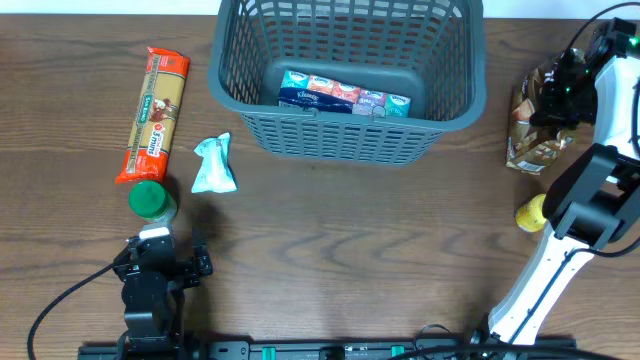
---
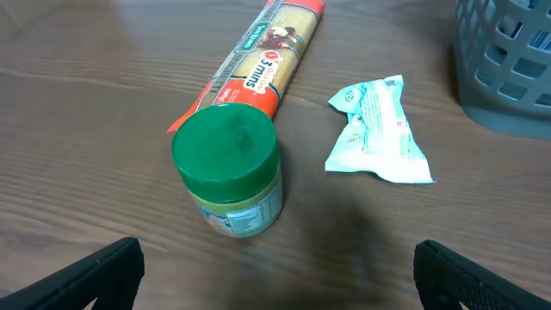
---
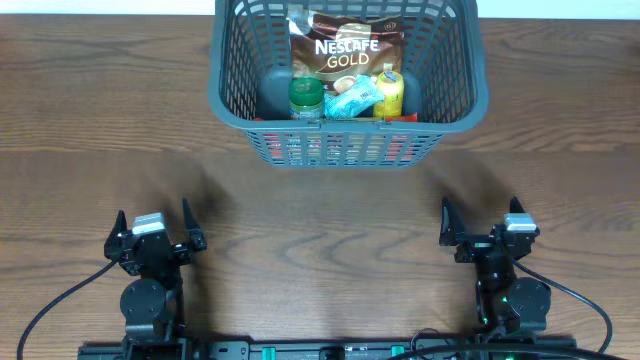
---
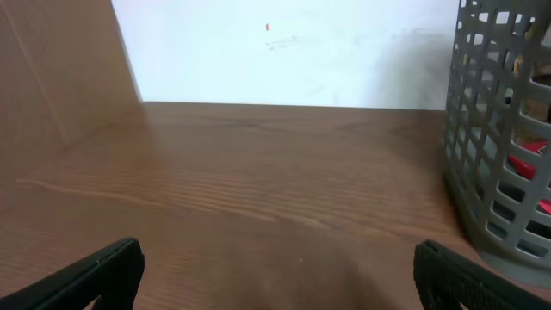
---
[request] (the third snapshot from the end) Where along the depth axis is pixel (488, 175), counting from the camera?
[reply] 24.1 centimetres
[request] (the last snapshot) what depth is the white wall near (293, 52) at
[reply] 57.8 centimetres
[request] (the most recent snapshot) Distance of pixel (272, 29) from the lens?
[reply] 56.4 centimetres
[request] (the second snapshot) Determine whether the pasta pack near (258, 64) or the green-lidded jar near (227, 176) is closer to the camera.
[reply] the green-lidded jar
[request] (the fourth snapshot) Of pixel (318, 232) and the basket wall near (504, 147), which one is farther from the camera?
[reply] pixel (318, 232)
